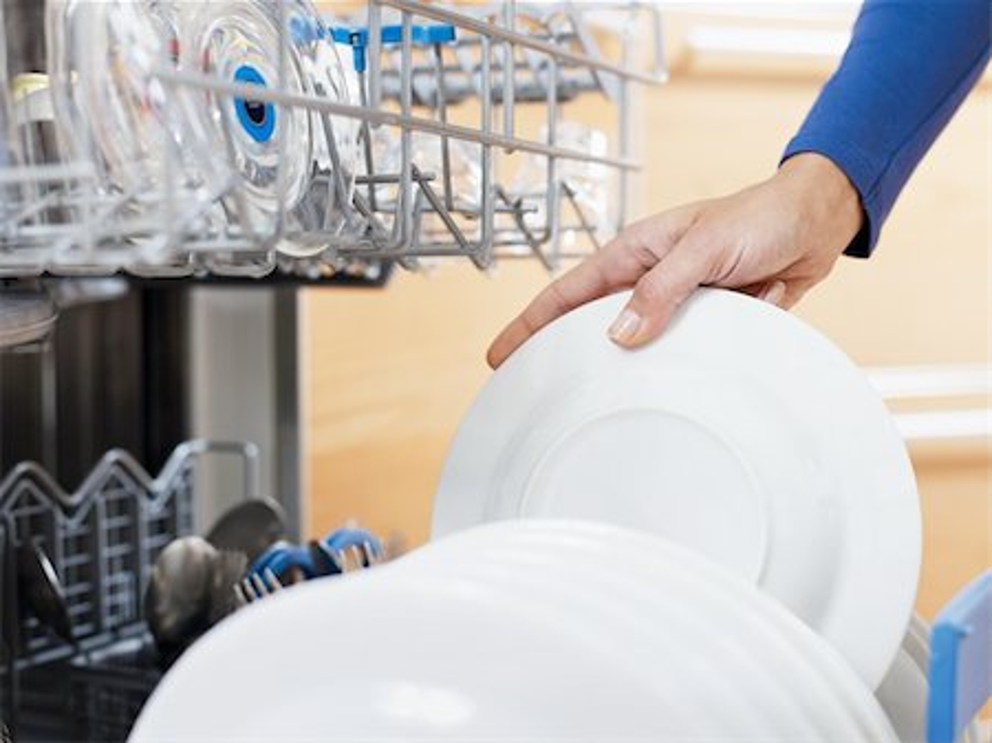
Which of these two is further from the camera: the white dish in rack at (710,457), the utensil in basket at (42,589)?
the utensil in basket
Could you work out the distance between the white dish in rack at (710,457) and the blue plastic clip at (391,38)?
0.32 m
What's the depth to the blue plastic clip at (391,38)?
1.43 m
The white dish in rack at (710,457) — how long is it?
0.25 m
